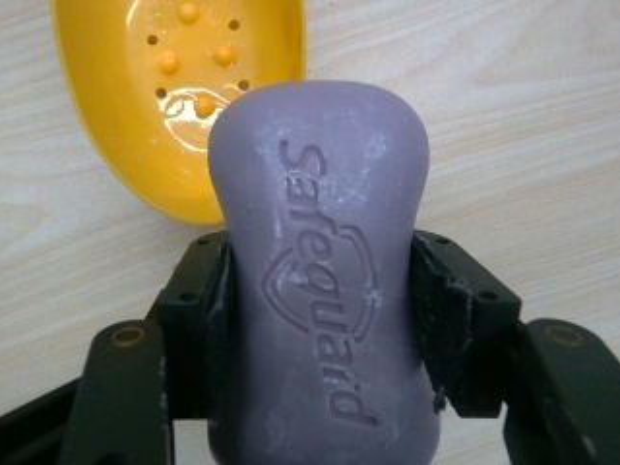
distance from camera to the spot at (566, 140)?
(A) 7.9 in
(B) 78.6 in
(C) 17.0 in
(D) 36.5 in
A
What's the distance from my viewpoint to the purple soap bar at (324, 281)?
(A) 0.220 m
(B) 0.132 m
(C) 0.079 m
C
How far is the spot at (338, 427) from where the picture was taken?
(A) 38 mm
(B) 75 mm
B
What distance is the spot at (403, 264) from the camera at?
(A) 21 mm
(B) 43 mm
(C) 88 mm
C
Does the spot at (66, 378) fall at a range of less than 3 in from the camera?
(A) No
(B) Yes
A
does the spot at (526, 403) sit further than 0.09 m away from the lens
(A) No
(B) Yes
A
